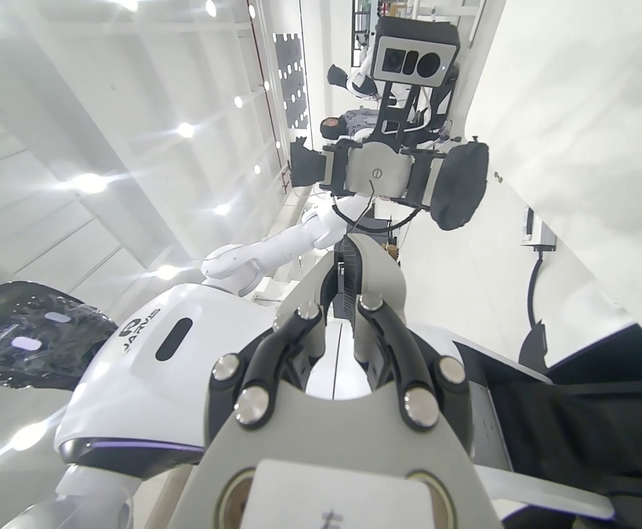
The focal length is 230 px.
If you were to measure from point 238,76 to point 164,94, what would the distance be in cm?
200.8

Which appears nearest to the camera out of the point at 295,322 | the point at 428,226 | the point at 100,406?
the point at 295,322

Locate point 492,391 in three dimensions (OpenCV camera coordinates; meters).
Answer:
(0.367, 0.348, 0.540)

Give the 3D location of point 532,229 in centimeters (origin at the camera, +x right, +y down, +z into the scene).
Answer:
(94.8, -8.8, 109.9)

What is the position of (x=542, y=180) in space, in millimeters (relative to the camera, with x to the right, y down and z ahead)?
(270, -89, 298)

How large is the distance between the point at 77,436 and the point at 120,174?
207.02 inches

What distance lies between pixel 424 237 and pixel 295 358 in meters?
3.129

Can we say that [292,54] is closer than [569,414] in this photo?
No

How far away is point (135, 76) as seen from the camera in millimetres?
3790

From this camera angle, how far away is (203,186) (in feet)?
16.256

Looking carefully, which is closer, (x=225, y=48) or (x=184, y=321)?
(x=184, y=321)

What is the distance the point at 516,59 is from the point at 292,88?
742.2 centimetres

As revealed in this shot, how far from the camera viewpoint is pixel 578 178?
250mm

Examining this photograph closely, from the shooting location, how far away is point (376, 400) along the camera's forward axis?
6.0 cm

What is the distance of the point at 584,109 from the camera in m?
0.248

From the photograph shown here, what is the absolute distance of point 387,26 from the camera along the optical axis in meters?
0.173

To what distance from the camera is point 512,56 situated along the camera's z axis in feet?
1.263

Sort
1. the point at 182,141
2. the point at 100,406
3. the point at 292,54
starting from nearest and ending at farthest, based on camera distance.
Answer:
1. the point at 100,406
2. the point at 182,141
3. the point at 292,54

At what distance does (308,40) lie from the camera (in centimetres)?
550.5

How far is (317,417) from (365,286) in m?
0.052

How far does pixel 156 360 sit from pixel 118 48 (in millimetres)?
5684

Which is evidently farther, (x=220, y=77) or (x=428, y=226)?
(x=220, y=77)

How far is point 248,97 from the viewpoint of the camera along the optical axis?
18.910 ft
